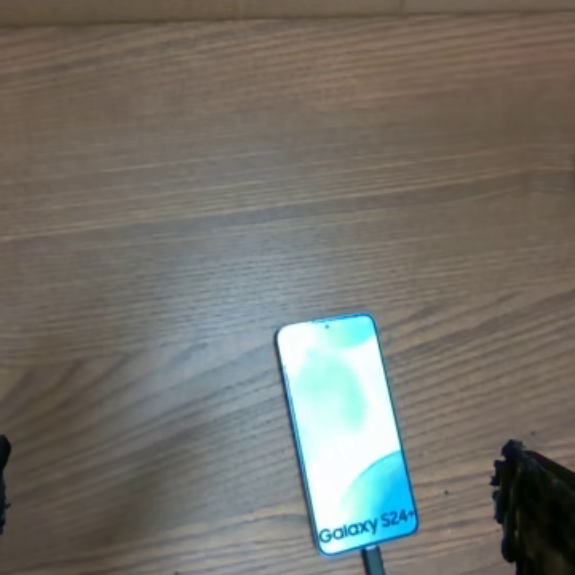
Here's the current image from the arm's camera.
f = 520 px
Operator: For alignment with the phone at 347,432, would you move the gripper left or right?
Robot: right
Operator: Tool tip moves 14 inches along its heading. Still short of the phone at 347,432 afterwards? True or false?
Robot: false
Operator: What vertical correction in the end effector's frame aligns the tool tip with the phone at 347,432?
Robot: 7.0 inches down
